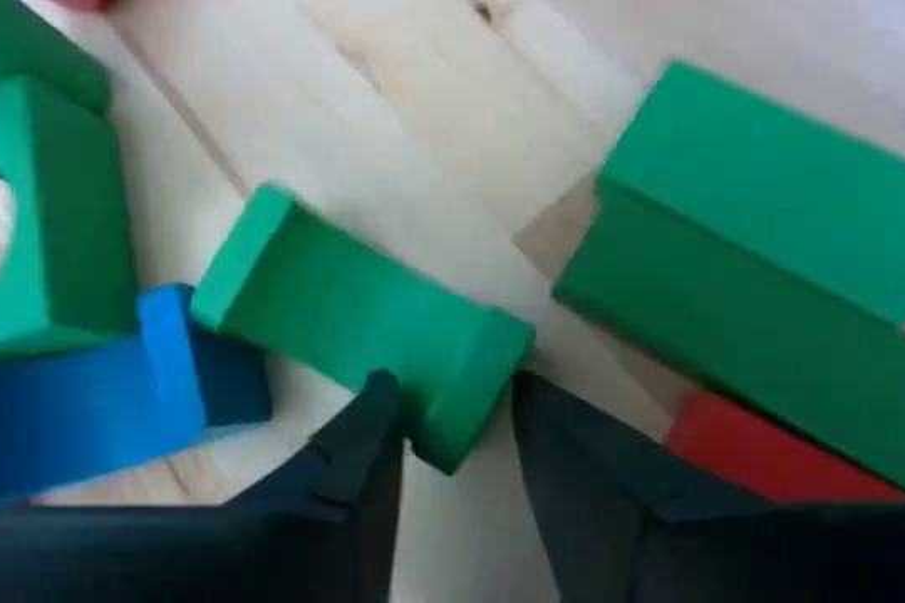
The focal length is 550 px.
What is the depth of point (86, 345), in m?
0.12
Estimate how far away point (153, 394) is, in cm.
11.9
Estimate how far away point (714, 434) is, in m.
0.10
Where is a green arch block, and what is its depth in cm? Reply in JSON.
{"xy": [54, 307], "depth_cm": 11.4}
